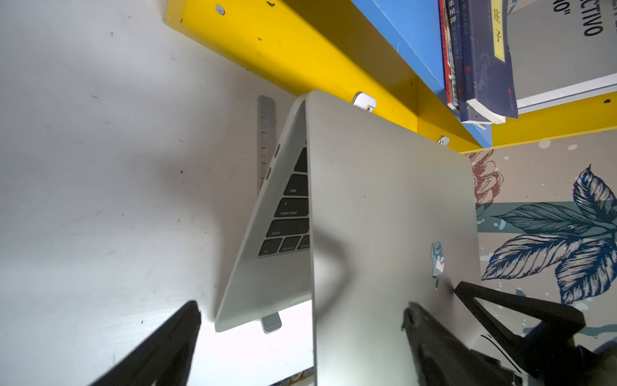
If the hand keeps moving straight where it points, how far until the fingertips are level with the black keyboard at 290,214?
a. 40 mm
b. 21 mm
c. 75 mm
c

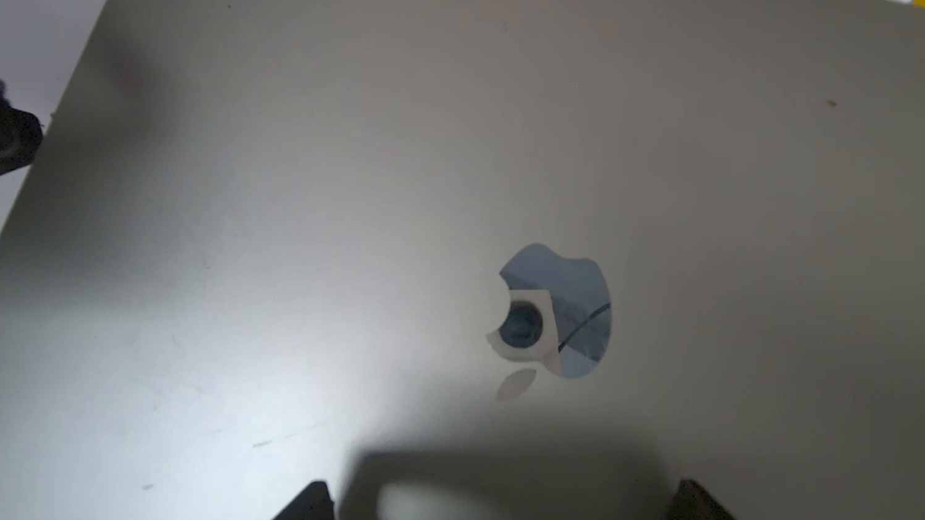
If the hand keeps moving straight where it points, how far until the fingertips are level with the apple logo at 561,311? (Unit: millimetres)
26 mm

